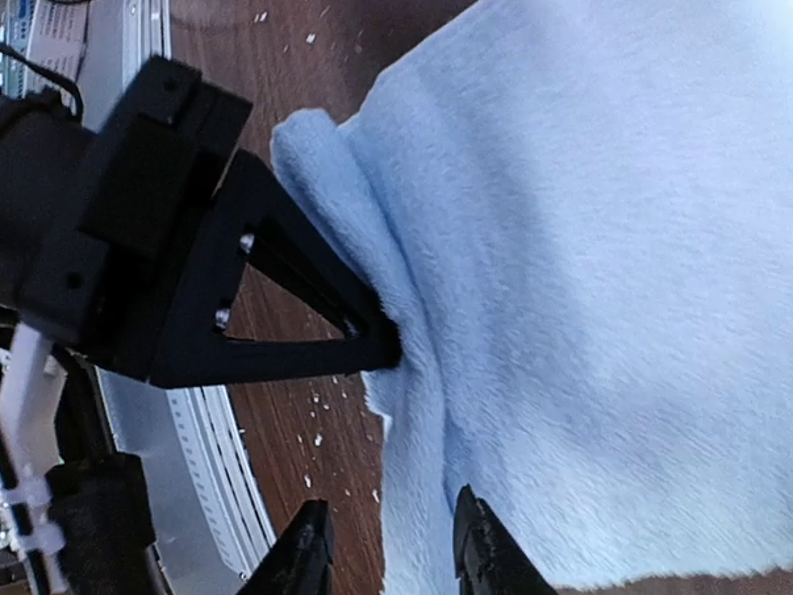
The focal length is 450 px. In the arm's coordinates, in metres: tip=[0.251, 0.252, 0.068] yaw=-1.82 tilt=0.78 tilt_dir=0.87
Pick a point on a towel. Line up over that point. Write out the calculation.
Towel: at (562, 188)
Where the gripper would land: (495, 448)
Error right in the picture ≈ 0.019 m
Error up in the picture ≈ 0.075 m
Picture right, in the arm's axes = (cos(yaw), sin(yaw)) = (cos(-1.82), sin(-1.82)) = (-0.247, -0.969)
Picture up, in the arm's axes = (-sin(yaw), cos(yaw)) = (0.969, -0.247)
Move = error right · picture right + error up · picture up = 0.019 · (-0.247, -0.969) + 0.075 · (0.969, -0.247) = (0.068, -0.037) m
Goal = tip + move = (0.251, 0.252) + (0.068, -0.037) = (0.319, 0.215) m
Distance to move = √(0.068² + (-0.037)²) = 0.077 m
Lined up before the move (within 0.02 m)? 0.077 ≥ 0.02, so no
